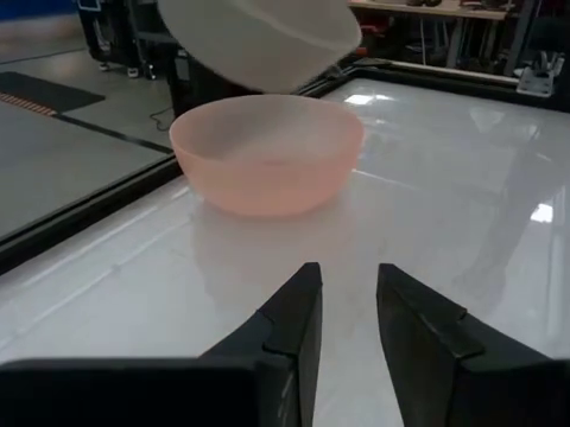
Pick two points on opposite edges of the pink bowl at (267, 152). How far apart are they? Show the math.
Actual span ≈ 15.5 cm
Opposite edges: (176, 155), (359, 155)
Span in pixels = 359 − 176 = 183 px
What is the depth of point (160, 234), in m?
0.33
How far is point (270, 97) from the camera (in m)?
0.41
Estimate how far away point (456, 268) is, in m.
0.30
